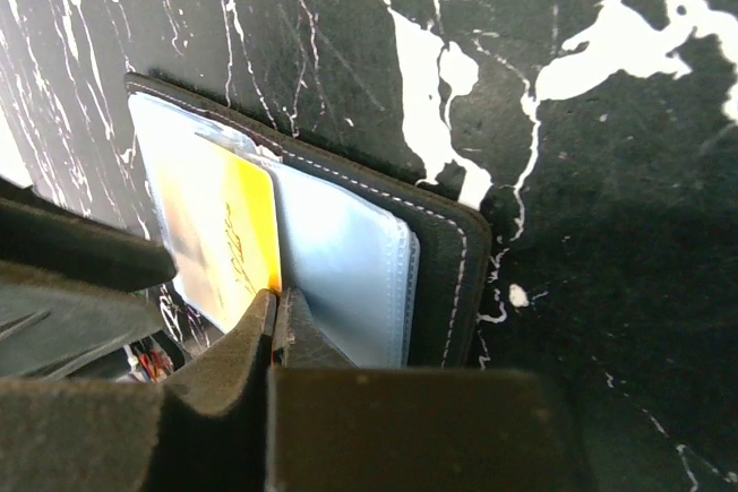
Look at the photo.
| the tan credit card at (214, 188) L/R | left |
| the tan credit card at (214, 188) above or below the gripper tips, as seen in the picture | above |
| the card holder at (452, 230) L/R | right |
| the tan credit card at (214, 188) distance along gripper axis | 1.3 inches |
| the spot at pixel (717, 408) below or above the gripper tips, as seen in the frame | below |
